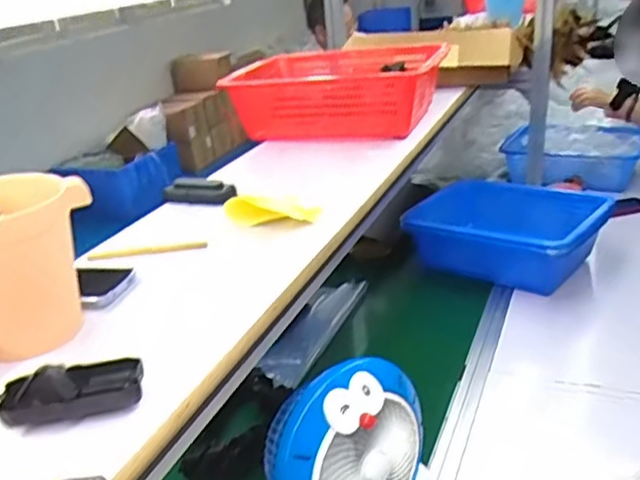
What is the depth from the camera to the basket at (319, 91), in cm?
127.8
